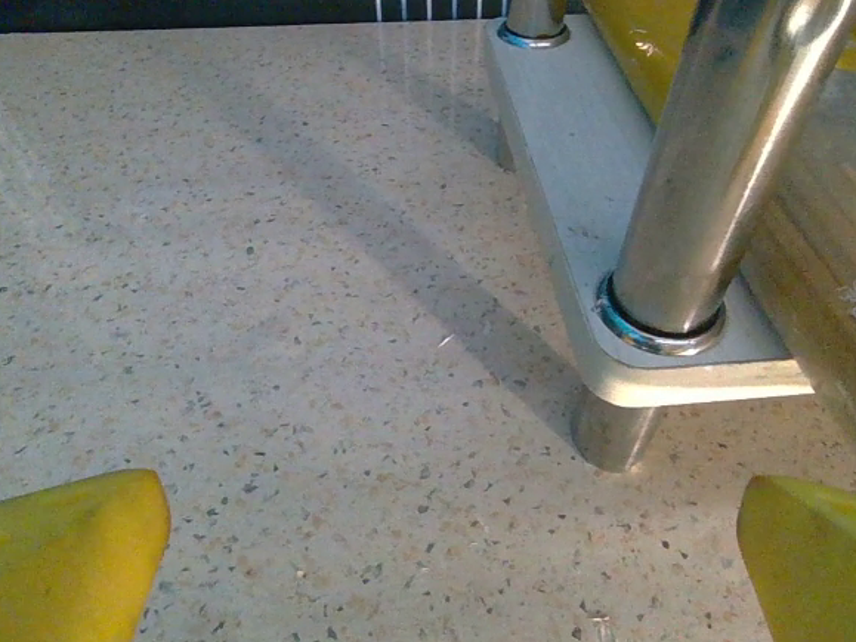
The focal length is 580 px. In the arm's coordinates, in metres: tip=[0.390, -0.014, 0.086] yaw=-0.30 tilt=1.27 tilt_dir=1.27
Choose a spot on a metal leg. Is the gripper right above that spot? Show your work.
Metal leg: at (611, 435)
Spot straight below the gripper: (444, 640)
Offset right in the image ≈ 0.048 m
Offset up in the image ≈ 0.049 m
Image right, in the arm's axes = (cos(yaw), sin(yaw)) = (cos(-0.30), sin(-0.30)) = (0.955, -0.296)
Image up, in the arm's axes = (-sin(yaw), cos(yaw)) = (0.296, 0.955)
Move = offset right · image right + offset up · image up = 0.048 · (0.955, -0.296) + 0.049 · (0.296, 0.955) = (0.060, 0.033) m
Target = tip + move = (0.390, -0.014) + (0.060, 0.033) = (0.450, 0.019) m
Length of the move = √(0.060² + 0.033²) = 0.068 m
Lined up (within 0.02 m)? 0.068 ≥ 0.02, so no
